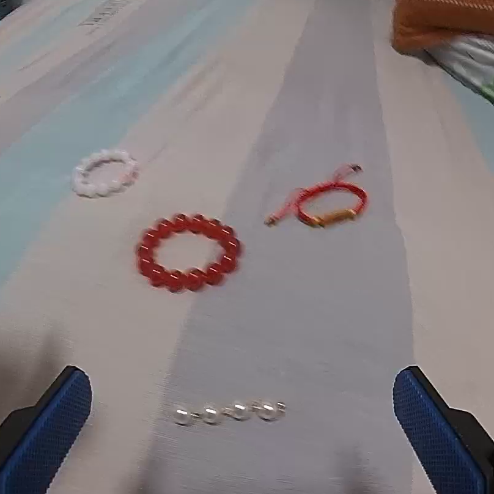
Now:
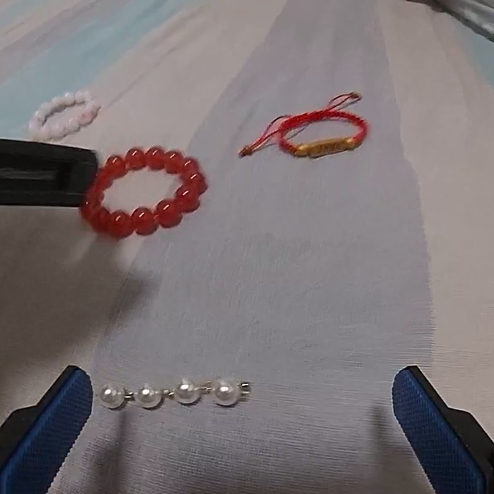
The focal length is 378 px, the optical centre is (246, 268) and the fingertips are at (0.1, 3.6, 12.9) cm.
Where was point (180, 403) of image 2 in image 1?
[234, 419]
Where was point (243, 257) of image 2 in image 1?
[275, 310]
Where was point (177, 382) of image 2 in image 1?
[232, 402]
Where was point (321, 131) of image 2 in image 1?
[330, 202]
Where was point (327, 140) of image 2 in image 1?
[335, 211]
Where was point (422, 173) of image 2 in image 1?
[409, 236]
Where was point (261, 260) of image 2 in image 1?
[288, 312]
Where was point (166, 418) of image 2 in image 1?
[224, 431]
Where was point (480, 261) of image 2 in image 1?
[454, 311]
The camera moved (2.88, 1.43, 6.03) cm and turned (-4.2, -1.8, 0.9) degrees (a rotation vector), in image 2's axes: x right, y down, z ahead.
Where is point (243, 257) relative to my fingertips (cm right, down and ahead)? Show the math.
In image 1: (275, 310)
Lens distortion: small
With the camera's turn undone = (275, 310) rotated by (4.2, 1.8, -0.9) degrees = (287, 282)
Disparity in x = 287 − 243 = 44 px
Pixels from centre = 287 − 246 = 41 px
Depth = (focal length × move right − pixels from centre × move ahead) ÷ disparity = (378 × 2.88 − 41 × 6.03) ÷ 44 = (1088.64 − 247.23) ÷ 44 = 841.41 ÷ 44 = 19.1 cm
Right of the camera = (x − centre x) × depth ÷ focal length = (243 − 246) × 19.1 ÷ 378 = -0.2 cm
Down from the camera = (y − centre y) × depth ÷ focal length = (257 − 268) × 19.1 ÷ 378 = -0.6 cm
From the fingertips = (right, down, depth) − fingertips = (-0.2, -0.6, 19.1) − (0.1, 3.6, 12.9) = (-0.3, -4.2, 6.2) cm
Between the fingers? no
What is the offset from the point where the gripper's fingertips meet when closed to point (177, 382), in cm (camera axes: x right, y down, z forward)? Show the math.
In image 1: (232, 402)
Lens distortion: small
With the camera's turn undone = (232, 402) rotated by (4.2, 1.8, -0.9) degrees = (246, 372)
Disparity in x = 246 − 177 = 69 px
Pixels from centre = 246 − 246 = 0 px
Depth = (focal length × move right − pixels from centre × move ahead) ÷ disparity = (378 × 2.88 − 0 × 6.03) ÷ 69 = (1088.64 − 0) ÷ 69 = 1088.64 ÷ 69 = 15.8 cm
Right of the camera ≈ -3.0 cm
Down from the camera ≈ 5.0 cm
From the fingertips = (right, down, depth) − fingertips = (-3.0, 5.0, 15.8) − (0.1, 3.6, 12.9) = (-3.1, 1.4, 2.9) cm
Between the fingers? no
